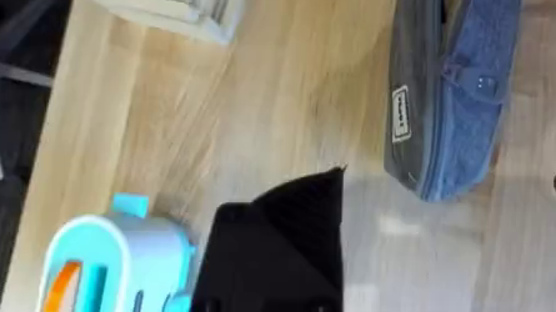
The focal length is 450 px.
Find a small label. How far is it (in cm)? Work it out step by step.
Location: (400, 116)
Opposite edges: (401, 86), (401, 141)
Span in the image = 141 - 86 = 55 px
True span ≈ 3.8 cm
Distance from the camera = focal length × true span / span in the image = 450 × 3.8 / 55 = 31.1 cm
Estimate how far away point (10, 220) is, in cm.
139.9
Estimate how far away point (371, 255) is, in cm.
35.4
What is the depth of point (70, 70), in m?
0.433
